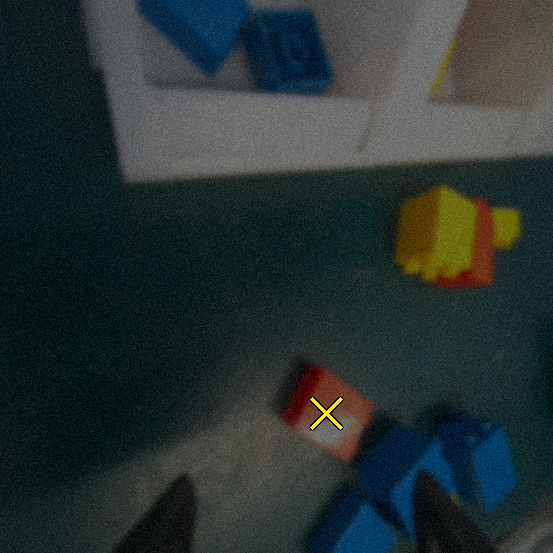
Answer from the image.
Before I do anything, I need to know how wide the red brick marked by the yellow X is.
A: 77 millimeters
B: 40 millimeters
B
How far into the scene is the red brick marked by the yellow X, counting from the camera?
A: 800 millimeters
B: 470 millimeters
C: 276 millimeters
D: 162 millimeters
D
